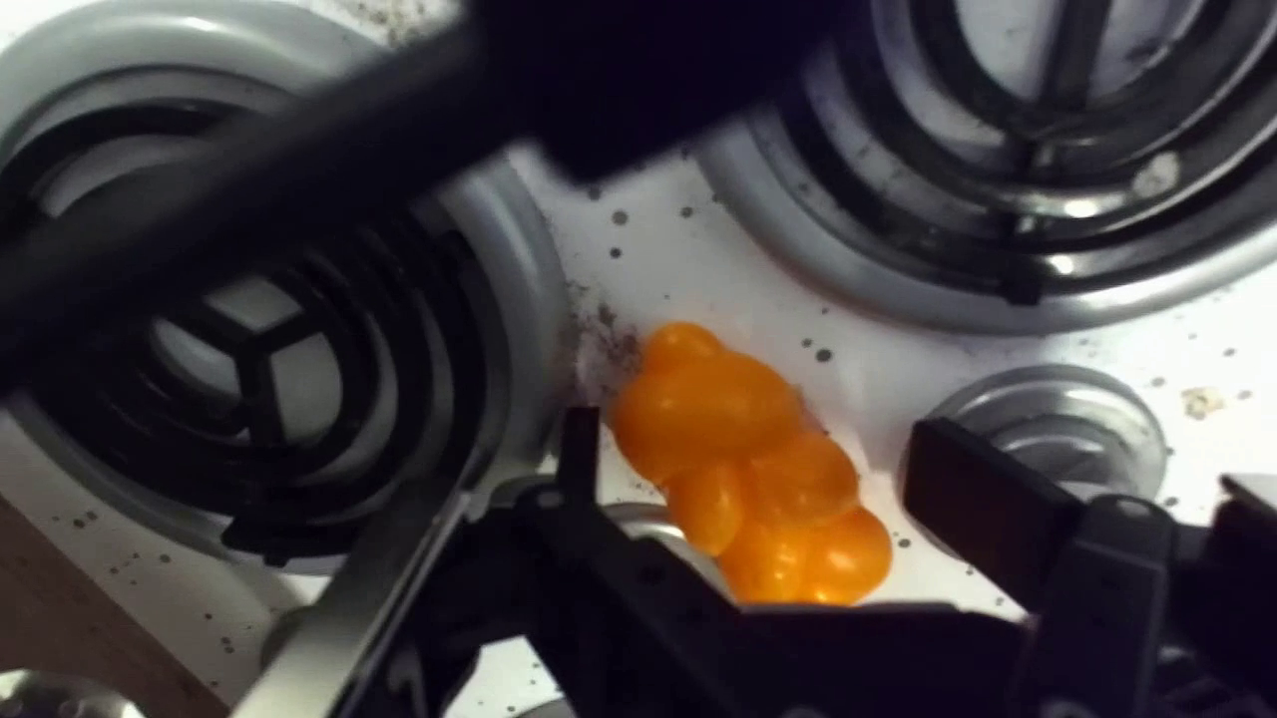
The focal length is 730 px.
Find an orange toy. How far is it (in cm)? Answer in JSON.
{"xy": [755, 477], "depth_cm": 14.4}
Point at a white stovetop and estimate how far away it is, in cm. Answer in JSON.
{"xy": [689, 272], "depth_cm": 15.0}
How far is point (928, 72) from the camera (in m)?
0.114
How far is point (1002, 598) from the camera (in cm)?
18.6
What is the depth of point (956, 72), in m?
0.113
